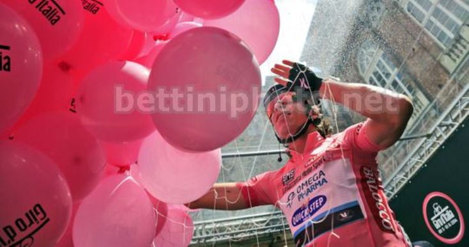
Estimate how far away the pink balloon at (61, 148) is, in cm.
93.6
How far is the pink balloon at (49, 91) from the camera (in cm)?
101.1
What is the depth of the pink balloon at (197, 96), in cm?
78.9
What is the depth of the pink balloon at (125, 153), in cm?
111.6
